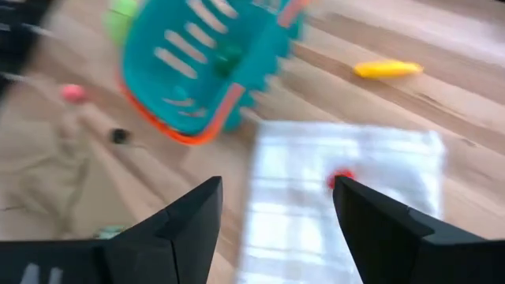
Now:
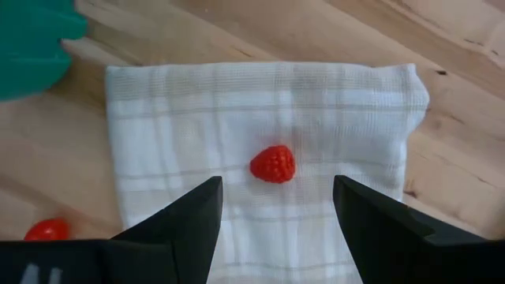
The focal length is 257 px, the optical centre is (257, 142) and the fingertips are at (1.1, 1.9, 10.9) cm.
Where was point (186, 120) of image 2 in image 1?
[295, 151]
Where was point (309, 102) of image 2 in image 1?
[367, 147]
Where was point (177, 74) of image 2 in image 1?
[294, 126]
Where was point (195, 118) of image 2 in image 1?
[300, 150]
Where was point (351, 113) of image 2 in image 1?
[392, 155]
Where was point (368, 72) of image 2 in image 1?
[403, 132]
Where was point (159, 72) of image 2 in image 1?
[285, 124]
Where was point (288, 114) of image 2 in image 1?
[354, 153]
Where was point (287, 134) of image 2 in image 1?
[353, 164]
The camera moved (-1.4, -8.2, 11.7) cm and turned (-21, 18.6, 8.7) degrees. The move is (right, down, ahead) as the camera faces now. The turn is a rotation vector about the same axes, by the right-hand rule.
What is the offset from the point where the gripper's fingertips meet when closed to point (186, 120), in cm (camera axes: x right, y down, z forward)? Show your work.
In image 1: (295, 151)
Lens distortion: small
With the camera's turn undone = (295, 151) rotated by (21, -18.6, -8.7) degrees = (203, 53)
Disparity in y = 53 - 120 = -67 px
Pixels from centre = 53 - 142 = -89 px
Depth = (focal length * move down - pixels from centre * move ahead) / disparity = (257 * (-8.2) - (-89) * 11.7) / (-67) = (-2107.4 - (-1041.3)) / (-67) = -1066.1 / (-67) = 15.9 cm
Right of the camera = (x - centre x) * depth / focal length = (186 - 257) * 15.9 / 257 = -4.4 cm
Down from the camera = (y - centre y) * depth / focal length = (120 - 142) * 15.9 / 257 = -1.4 cm
From the fingertips = (right, down, depth) - fingertips = (-4.4, -1.4, 15.9) - (1.1, 1.9, 10.9) = (-5.5, -3.3, 5.0) cm
Between the fingers? no
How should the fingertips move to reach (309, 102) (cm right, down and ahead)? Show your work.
In image 1: (367, 147)
Lens distortion: small
With the camera's turn undone = (367, 147) rotated by (21, -18.6, -8.7) degrees = (274, 41)
Disparity in y = 41 - 102 = -61 px
Pixels from centre = 41 - 142 = -101 px
Depth = (focal length * move down - pixels from centre * move ahead) / disparity = (257 * (-8.2) - (-101) * 11.7) / (-61) = (-2107.4 - (-1181.7)) / (-61) = -925.7 / (-61) = 15.2 cm
Right of the camera = (x - centre x) * depth / focal length = (309 - 257) * 15.2 / 257 = 3.1 cm
Down from the camera = (y - centre y) * depth / focal length = (102 - 142) * 15.2 / 257 = -2.4 cm
From the fingertips = (right, down, depth) - fingertips = (3.1, -2.4, 15.2) - (1.1, 1.9, 10.9) = (2.0, -4.3, 4.3) cm
Between the fingers? no
